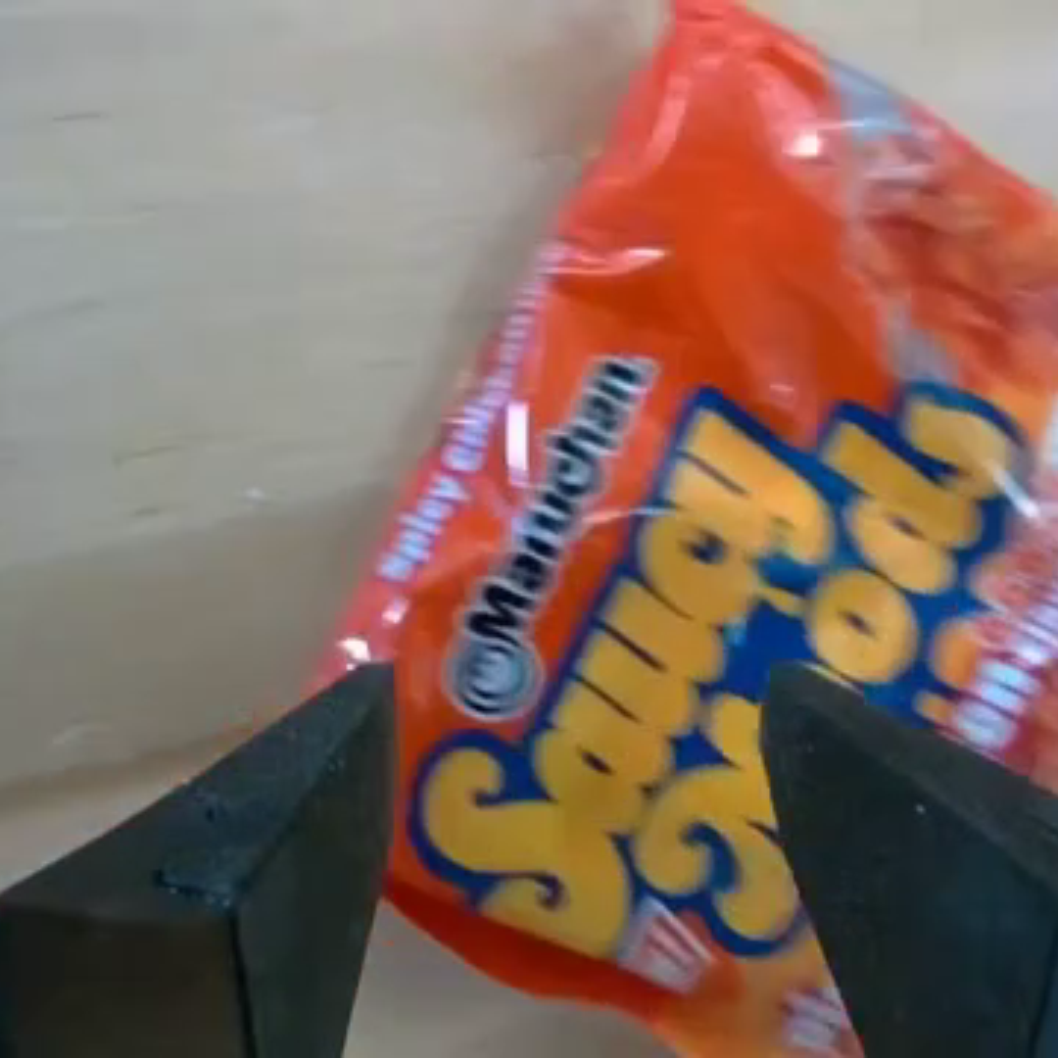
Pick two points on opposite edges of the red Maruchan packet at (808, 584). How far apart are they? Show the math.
True size: about 12.3 cm
Opposite edges: (577, 998), (1031, 188)
Apparent size = sqrt((1031 - 577)^2 + (998 - 188)^2) = 929 px
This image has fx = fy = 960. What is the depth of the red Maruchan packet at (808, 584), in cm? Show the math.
Depth = focal length * true size / apparent size = 960 * 12.3 / 929 = 12.7 cm
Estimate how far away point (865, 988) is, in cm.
8.2
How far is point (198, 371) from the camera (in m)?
0.138
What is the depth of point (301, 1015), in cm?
7.0
